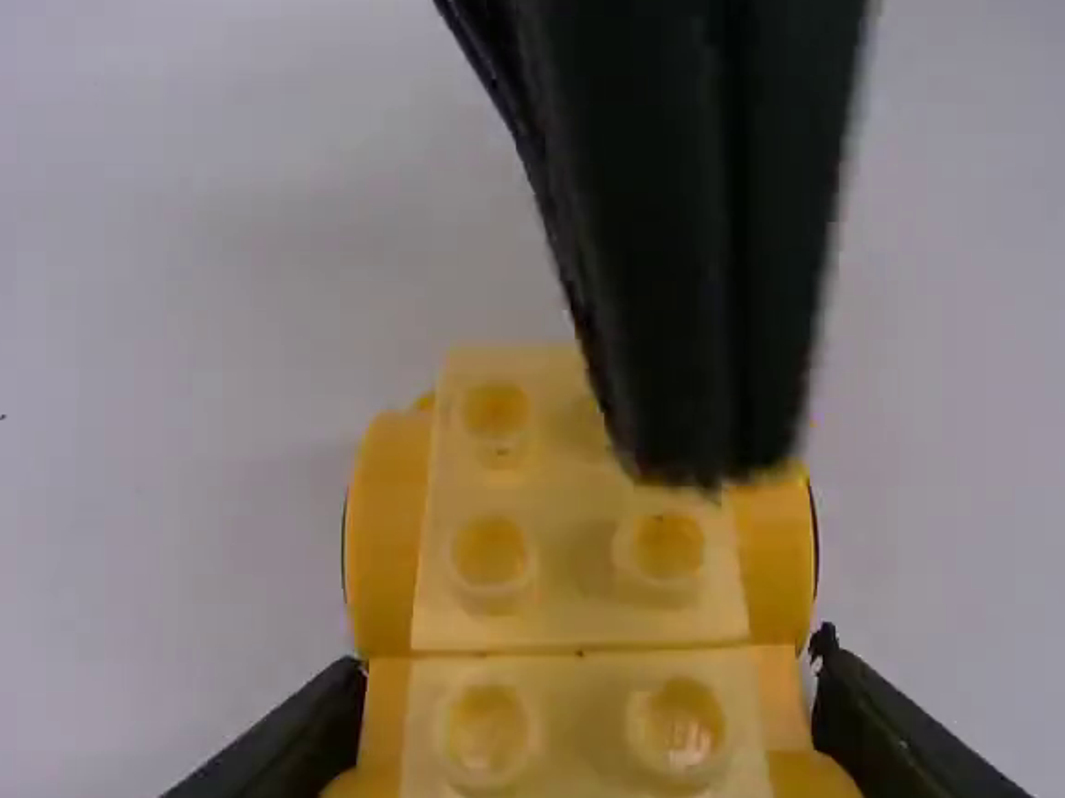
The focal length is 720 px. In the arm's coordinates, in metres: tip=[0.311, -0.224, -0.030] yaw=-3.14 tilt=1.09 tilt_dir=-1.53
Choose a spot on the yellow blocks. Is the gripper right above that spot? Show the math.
Yellow blocks: at (571, 602)
Spot straight below the gripper: (594, 694)
Error right in the image ≈ 0.000 m
Error up in the image ≈ -0.003 m
Image right, in the arm's axes = (cos(yaw), sin(yaw)) = (cos(-3.14), sin(-3.14)) = (-1.000, -0.002)
Image up, in the arm's axes = (-sin(yaw), cos(yaw)) = (0.002, -1.000)
Move = error right · image right + error up · image up = 0.000 · (-1.000, -0.002) + (-0.003) · (0.002, -1.000) = (0.000, 0.003) m
Target = tip + move = (0.311, -0.224) + (0.000, 0.003) = (0.311, -0.221) m
Distance to move = √(0.000² + 0.003²) = 0.003 m
Lined up (within 0.02 m)? 0.003 < 0.02, so yes
